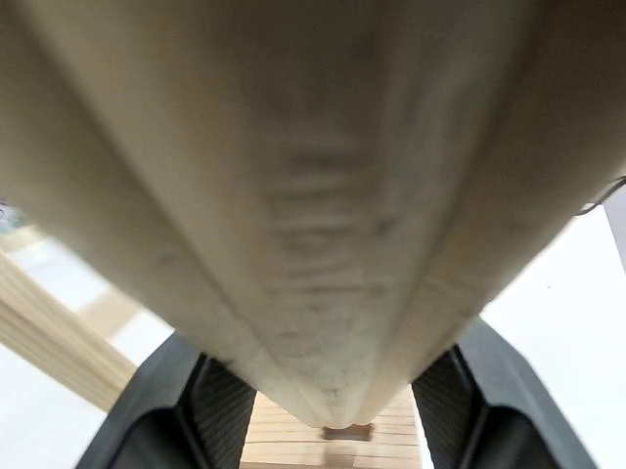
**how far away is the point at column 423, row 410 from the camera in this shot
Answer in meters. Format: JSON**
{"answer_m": 0.075}

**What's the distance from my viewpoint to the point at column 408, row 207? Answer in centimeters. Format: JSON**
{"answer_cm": 4.0}

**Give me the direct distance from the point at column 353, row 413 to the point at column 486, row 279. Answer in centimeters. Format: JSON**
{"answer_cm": 5.6}

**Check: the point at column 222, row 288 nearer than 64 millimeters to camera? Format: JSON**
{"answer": true}

